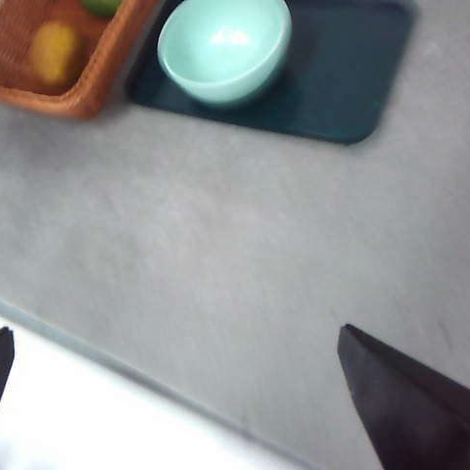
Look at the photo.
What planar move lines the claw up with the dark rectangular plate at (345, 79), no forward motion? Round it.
right by 16 centimetres and up by 6 centimetres
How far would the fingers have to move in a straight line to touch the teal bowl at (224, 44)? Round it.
41 centimetres
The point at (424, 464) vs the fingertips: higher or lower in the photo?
lower
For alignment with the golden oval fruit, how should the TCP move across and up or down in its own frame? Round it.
left by 13 centimetres and up by 8 centimetres
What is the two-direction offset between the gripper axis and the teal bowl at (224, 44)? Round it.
right by 5 centimetres and up by 9 centimetres
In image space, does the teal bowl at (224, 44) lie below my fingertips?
no
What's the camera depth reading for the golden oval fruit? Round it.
48 centimetres
